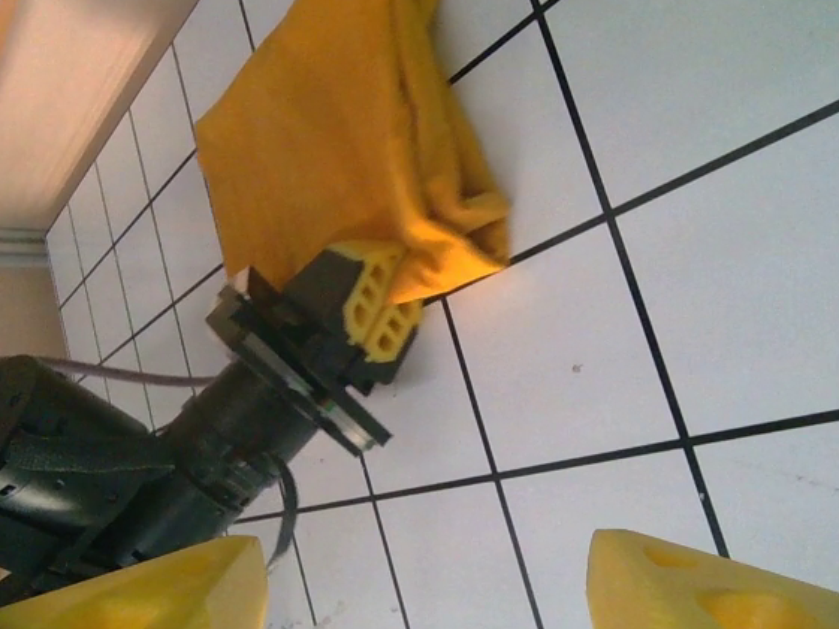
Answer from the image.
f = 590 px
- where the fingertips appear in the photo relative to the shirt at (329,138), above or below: below
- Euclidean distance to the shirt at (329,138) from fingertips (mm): 302
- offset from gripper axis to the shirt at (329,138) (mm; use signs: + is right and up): [-52, 27]
